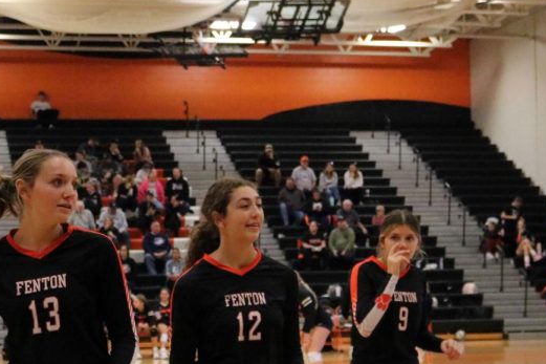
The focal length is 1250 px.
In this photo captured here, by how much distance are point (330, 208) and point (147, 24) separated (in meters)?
8.07

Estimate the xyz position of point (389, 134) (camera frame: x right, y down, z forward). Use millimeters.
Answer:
(3266, -1322, 35128)

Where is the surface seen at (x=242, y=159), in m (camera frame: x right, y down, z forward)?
(-0.80, -0.58, 32.96)

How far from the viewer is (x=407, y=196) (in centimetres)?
3252

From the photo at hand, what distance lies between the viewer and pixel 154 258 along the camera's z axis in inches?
1008

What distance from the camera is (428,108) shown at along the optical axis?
36564 mm

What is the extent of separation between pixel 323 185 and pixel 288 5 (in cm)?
905

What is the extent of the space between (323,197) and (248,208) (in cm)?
2485

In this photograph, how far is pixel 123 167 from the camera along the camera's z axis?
30438mm

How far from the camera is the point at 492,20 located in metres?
33.3

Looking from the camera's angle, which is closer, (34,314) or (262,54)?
(34,314)

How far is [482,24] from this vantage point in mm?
32462

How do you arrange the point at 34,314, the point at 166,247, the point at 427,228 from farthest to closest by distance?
1. the point at 427,228
2. the point at 166,247
3. the point at 34,314

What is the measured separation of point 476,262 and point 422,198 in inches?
140

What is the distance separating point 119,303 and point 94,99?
3119cm

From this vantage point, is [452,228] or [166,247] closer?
[166,247]

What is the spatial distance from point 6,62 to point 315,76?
8714mm

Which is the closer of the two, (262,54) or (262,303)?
(262,303)

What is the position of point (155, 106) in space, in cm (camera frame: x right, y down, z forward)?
(-329, -211, 3502)

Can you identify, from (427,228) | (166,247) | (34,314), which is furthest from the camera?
(427,228)

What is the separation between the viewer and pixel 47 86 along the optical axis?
34.5 metres

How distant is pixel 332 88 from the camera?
36062mm

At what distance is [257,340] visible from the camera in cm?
443
